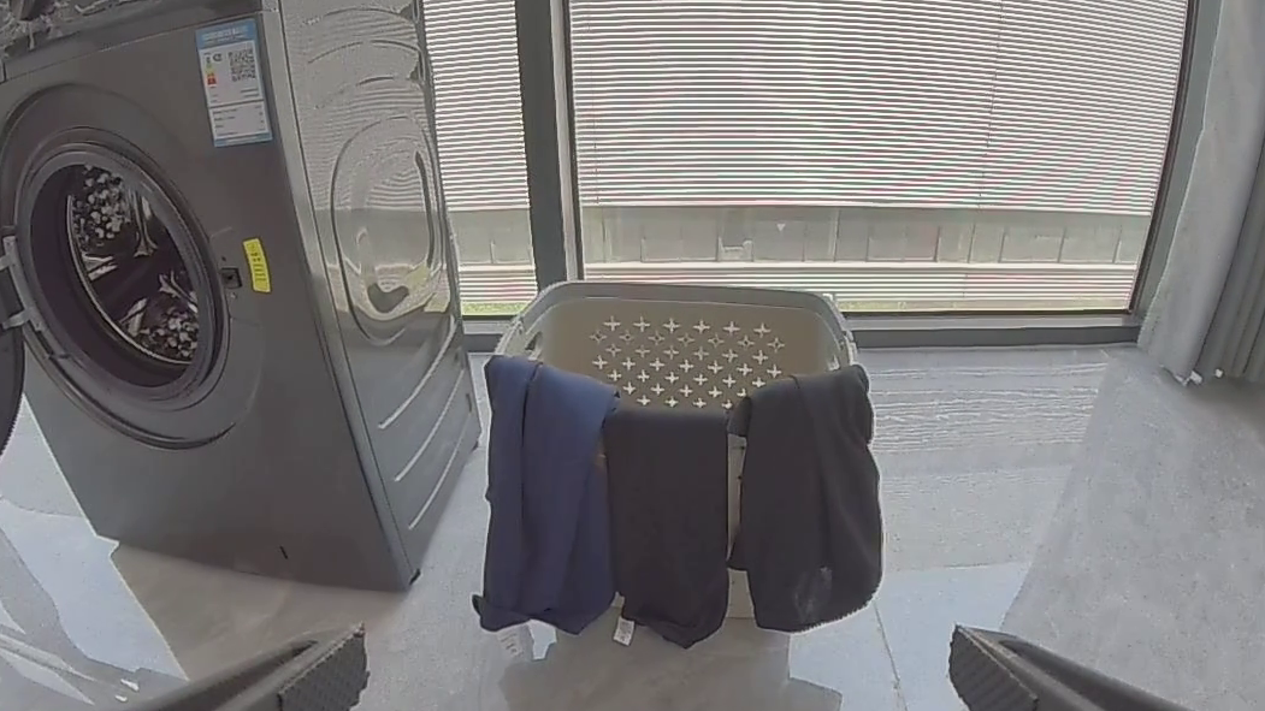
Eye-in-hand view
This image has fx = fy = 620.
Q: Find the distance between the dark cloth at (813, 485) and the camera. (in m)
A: roughly 0.563 metres
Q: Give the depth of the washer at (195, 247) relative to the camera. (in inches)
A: roughly 22.2 inches
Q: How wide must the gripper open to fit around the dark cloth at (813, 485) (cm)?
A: roughly 13.6 centimetres
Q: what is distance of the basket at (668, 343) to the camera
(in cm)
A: roughly 84.8 centimetres
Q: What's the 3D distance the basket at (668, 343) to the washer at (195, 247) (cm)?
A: roughly 58.7 centimetres
